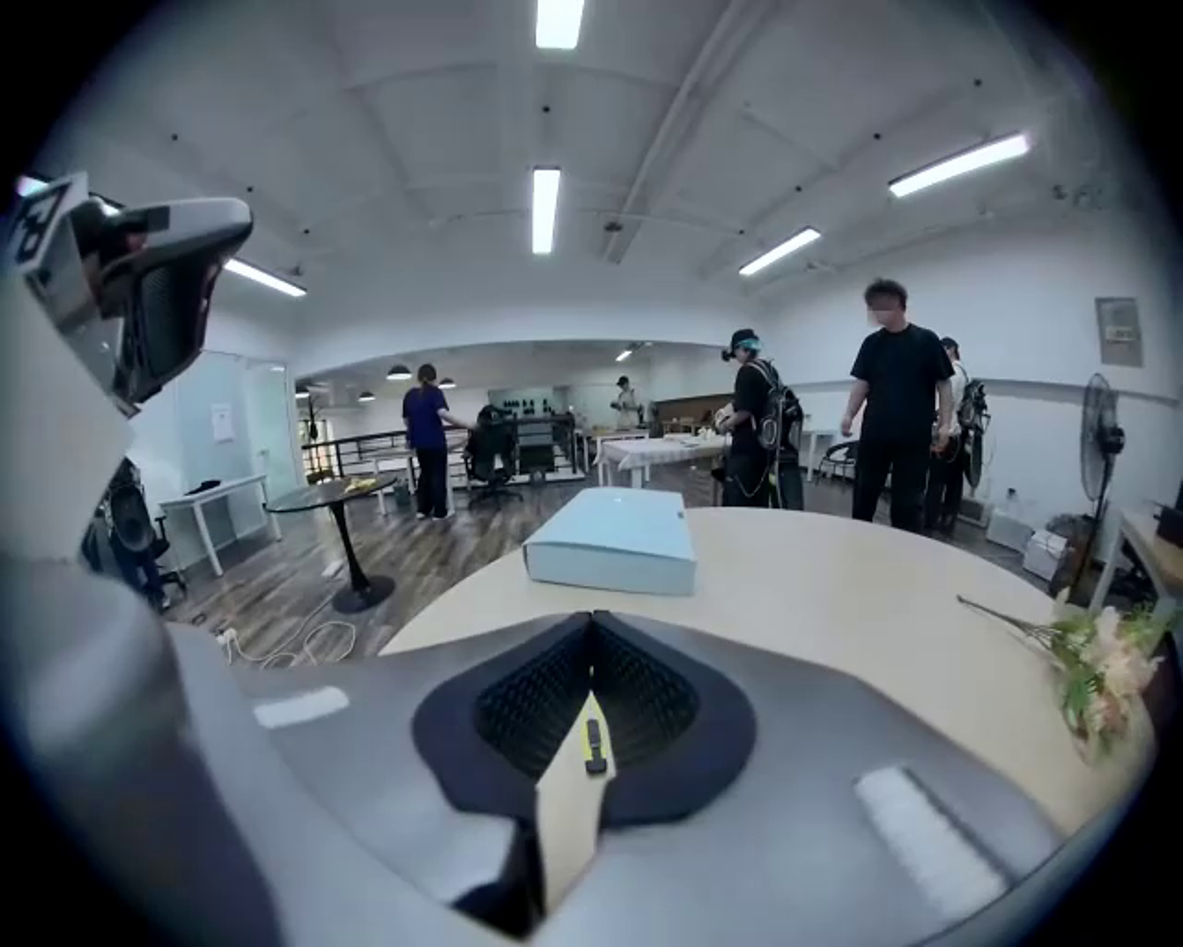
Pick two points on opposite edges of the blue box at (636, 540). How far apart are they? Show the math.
True size ≈ 23.2 cm
Edges: (536, 532), (692, 545)
Size in the image = √((692 - 536)² + (545 - 532)²) = 157 px
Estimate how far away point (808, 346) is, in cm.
363.9
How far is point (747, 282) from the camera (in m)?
4.001
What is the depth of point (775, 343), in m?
4.259
